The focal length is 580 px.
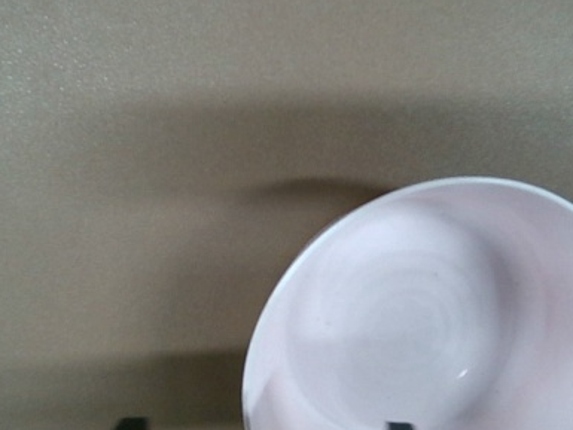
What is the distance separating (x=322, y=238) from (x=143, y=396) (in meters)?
0.087

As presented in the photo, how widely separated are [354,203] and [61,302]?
0.099 metres

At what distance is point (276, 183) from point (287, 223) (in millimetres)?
14

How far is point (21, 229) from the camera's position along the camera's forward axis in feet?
0.584

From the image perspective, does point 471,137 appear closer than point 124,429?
No

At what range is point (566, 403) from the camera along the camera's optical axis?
7.31 inches

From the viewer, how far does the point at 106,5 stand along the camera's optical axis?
171 mm

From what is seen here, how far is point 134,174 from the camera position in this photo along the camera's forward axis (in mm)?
180

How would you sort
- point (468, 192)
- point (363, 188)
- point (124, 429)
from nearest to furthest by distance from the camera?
point (124, 429) < point (468, 192) < point (363, 188)

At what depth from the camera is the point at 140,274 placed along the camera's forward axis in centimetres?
18.4

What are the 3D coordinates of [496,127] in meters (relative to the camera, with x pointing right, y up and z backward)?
(0.070, 0.029, -0.191)

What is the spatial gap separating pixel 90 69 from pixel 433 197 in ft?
0.358

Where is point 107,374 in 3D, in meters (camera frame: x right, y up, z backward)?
(-0.059, -0.053, -0.188)

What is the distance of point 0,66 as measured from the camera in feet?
0.558

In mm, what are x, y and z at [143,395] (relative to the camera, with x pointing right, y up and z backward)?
(-48, -60, -191)

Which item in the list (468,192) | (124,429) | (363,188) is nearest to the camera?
(124,429)

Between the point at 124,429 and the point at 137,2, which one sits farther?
the point at 137,2

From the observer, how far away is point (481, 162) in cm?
19.3

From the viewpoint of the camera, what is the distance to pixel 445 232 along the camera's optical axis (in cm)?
18.4

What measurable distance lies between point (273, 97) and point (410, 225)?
5.9 centimetres

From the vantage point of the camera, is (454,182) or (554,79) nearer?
(454,182)

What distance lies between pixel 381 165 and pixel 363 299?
4.4cm

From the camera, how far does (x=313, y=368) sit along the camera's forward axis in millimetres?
187
